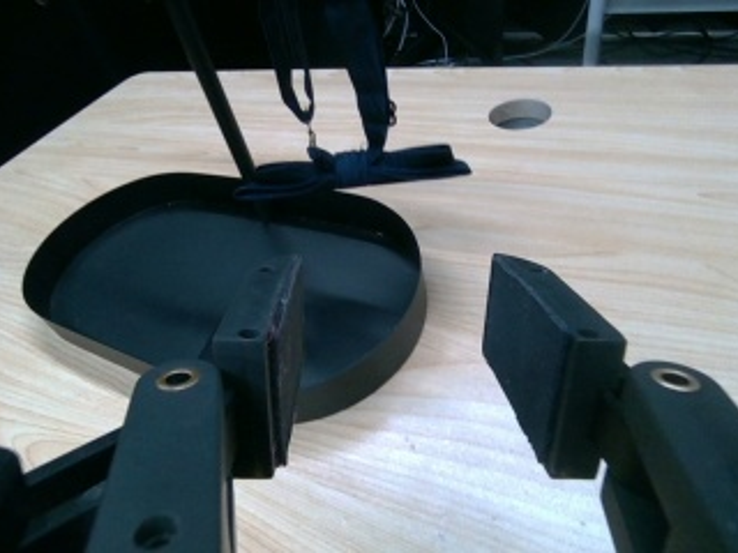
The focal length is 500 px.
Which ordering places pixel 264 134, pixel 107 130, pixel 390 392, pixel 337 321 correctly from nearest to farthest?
pixel 390 392, pixel 337 321, pixel 264 134, pixel 107 130

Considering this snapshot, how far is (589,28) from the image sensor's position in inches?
56.54

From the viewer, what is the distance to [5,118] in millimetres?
1099

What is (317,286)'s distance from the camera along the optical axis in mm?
315

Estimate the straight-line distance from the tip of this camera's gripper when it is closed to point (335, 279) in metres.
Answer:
0.205

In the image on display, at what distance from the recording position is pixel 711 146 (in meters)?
0.340

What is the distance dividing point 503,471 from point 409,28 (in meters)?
1.845

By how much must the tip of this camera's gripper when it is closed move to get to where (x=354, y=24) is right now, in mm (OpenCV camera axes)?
(-12, -110, 92)

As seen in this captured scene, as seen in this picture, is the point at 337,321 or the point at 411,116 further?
the point at 411,116

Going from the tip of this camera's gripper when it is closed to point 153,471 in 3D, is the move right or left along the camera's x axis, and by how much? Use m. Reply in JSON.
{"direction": "left", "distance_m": 0.028}

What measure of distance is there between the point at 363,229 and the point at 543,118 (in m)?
0.204

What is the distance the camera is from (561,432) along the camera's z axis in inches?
3.07

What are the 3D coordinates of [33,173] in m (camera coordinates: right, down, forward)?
(-0.361, -0.111, 0.525)

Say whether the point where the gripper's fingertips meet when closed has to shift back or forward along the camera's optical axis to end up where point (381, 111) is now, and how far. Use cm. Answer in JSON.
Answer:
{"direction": "forward", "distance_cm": 12.3}

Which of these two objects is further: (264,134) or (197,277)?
(264,134)

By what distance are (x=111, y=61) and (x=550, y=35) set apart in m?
1.459

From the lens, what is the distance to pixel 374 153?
251mm

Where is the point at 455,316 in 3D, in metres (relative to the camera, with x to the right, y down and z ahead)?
(0.048, 0.022, 0.280)

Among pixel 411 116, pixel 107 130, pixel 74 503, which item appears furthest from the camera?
pixel 107 130

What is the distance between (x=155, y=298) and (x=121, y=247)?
8.1 centimetres

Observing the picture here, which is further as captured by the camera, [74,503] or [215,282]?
[215,282]

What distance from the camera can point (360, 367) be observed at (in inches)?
9.28

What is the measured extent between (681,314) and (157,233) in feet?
1.171

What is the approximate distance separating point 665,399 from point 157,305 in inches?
12.76

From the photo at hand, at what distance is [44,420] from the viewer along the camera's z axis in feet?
0.935

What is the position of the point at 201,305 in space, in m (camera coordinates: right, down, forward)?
(-0.109, 0.019, 0.324)

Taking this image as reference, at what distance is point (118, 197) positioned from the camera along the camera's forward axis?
0.403m
